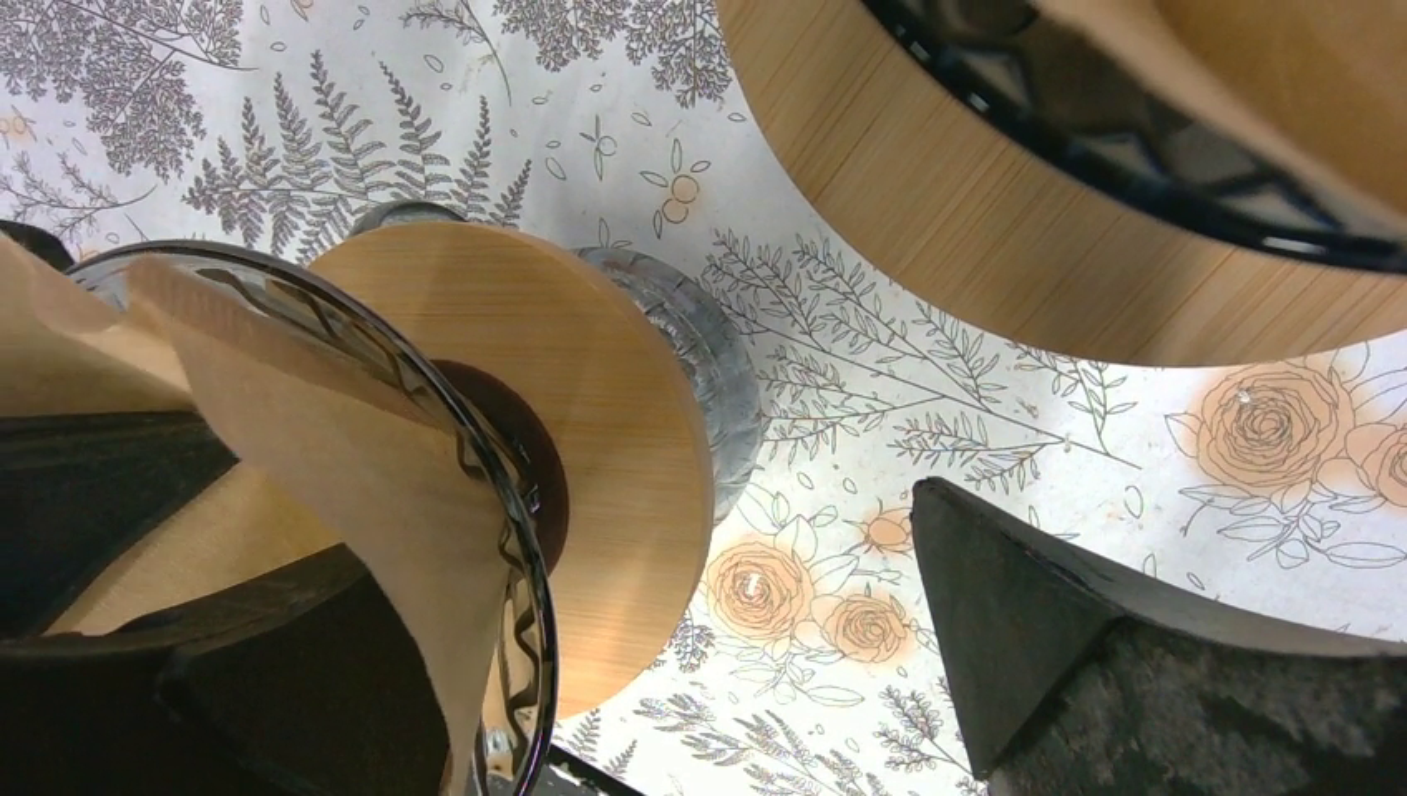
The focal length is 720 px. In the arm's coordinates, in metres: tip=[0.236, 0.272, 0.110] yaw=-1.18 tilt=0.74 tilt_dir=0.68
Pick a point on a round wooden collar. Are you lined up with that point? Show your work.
Round wooden collar: at (1012, 247)
Where the gripper would land if lowered vertically: (706, 494)
Offset right in the picture ~ 0.051 m
Offset up in the picture ~ 0.048 m
Picture right, in the arm's axes = (cos(yaw), sin(yaw)) = (cos(-1.18), sin(-1.18)) = (0.381, -0.925)
Picture up, in the arm's axes = (-sin(yaw), cos(yaw)) = (0.925, 0.381)
Move = offset right * picture right + offset up * picture up = 0.051 * (0.381, -0.925) + 0.048 * (0.925, 0.381) = (0.064, -0.029) m
Goal = tip + move = (0.236, 0.272) + (0.064, -0.029) = (0.300, 0.243) m
Distance to move = sqrt(0.064**2 + (-0.029)**2) = 0.070 m
Lined up (within 0.02 m)? 0.070 >= 0.02, so no
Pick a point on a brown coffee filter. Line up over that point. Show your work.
Brown coffee filter: at (1331, 123)
Where the gripper would land if lowered vertically: (706, 494)
Offset right in the picture ~ 0.083 m
Offset up in the picture ~ 0.061 m
Picture right, in the arm's axes = (cos(yaw), sin(yaw)) = (cos(-1.18), sin(-1.18)) = (0.381, -0.925)
Picture up, in the arm's axes = (-sin(yaw), cos(yaw)) = (0.925, 0.381)
Move = offset right * picture right + offset up * picture up = 0.083 * (0.381, -0.925) + 0.061 * (0.925, 0.381) = (0.088, -0.054) m
Goal = tip + move = (0.236, 0.272) + (0.088, -0.054) = (0.324, 0.218) m
Distance to move = sqrt(0.088**2 + (-0.054)**2) = 0.103 m
Lined up before moving (within 0.02 m)? 0.103 >= 0.02, so no
